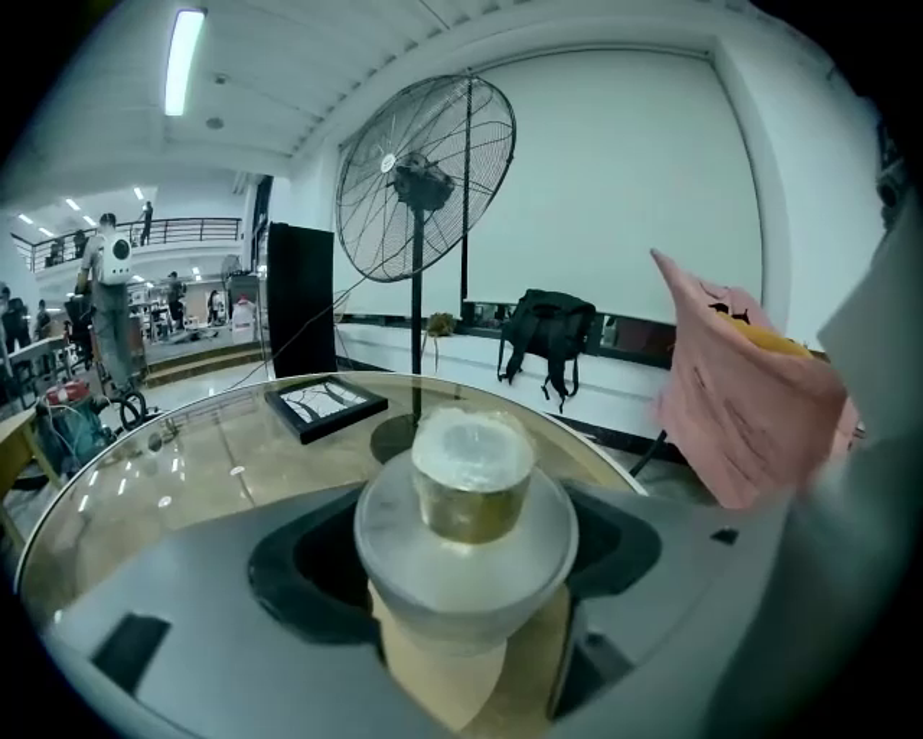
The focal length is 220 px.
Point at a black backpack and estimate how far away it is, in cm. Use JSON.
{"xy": [541, 325], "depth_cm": 100.1}
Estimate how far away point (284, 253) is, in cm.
91.5
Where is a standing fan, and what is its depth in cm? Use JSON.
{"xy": [426, 181], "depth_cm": 60.4}
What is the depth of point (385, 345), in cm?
163.8
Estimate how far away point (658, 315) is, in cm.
87.8
